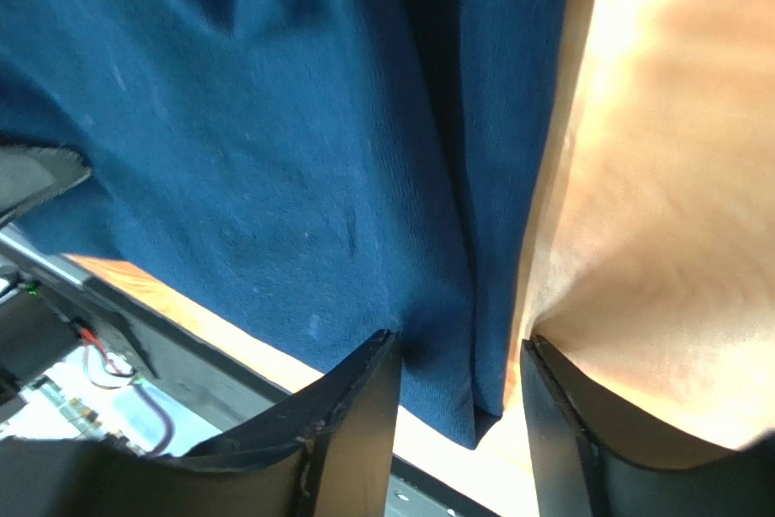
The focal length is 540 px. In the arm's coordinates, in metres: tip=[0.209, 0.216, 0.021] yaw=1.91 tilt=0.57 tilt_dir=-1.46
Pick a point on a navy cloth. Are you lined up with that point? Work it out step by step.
Navy cloth: at (302, 115)
Going straight down, the gripper lands at: (459, 341)
Error right in the picture ≈ -0.047 m
Error up in the picture ≈ 0.053 m
Picture right, in the arm's axes = (cos(yaw), sin(yaw)) = (cos(1.91), sin(1.91)) = (-0.333, 0.943)
Picture up, in the arm's axes = (-sin(yaw), cos(yaw)) = (-0.943, -0.333)
Move = error right × picture right + error up × picture up = -0.047 × (-0.333, 0.943) + 0.053 × (-0.943, -0.333) = (-0.034, -0.062) m
Target = tip + move = (0.209, 0.216) + (-0.034, -0.062) = (0.175, 0.154) m
Distance to move = √((-0.034)² + (-0.062)²) = 0.071 m
Lined up (within 0.02 m)? 0.071 ≥ 0.02, so no
